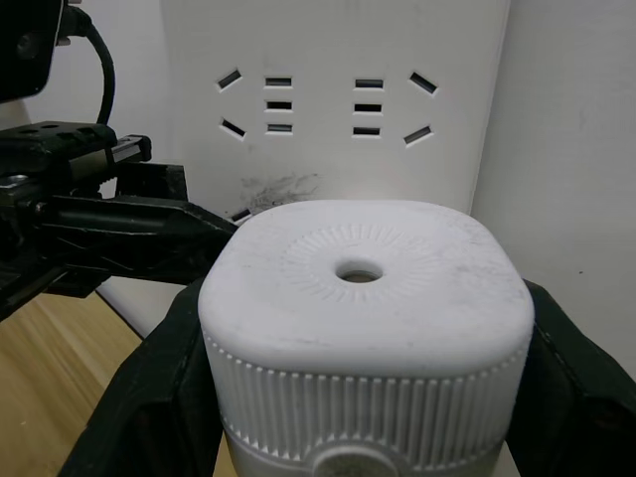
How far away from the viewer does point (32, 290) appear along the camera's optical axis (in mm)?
119

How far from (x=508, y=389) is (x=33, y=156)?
0.451 ft

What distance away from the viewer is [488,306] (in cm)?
6.1

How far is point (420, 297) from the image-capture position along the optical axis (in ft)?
0.21

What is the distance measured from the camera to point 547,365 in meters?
0.06

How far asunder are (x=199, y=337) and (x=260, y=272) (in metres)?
0.02

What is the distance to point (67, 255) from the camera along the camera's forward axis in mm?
119

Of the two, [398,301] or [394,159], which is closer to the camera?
[398,301]

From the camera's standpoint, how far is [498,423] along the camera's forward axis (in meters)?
0.06

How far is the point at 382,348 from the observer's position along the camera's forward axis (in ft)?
0.18

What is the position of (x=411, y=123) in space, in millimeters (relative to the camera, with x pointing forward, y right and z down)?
(99, 24, -30)

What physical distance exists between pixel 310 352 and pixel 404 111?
6.9 cm

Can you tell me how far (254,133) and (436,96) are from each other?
49 millimetres

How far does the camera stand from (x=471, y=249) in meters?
0.07

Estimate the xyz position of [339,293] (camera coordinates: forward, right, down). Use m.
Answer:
(0.065, 0.004, 0.009)

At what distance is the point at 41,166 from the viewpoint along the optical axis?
0.381 feet

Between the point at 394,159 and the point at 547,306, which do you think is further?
the point at 394,159

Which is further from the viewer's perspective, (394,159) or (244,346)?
(394,159)

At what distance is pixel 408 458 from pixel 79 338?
0.40 metres

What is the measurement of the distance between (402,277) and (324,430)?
28mm

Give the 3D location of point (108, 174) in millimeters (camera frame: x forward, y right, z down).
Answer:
(147, -80, -25)
